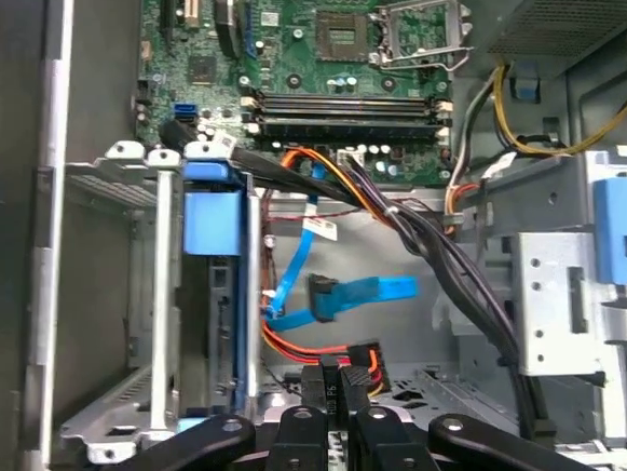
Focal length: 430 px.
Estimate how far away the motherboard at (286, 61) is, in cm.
33.7
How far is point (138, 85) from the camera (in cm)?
31.9
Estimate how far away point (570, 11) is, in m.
0.264
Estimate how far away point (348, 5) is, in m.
0.344
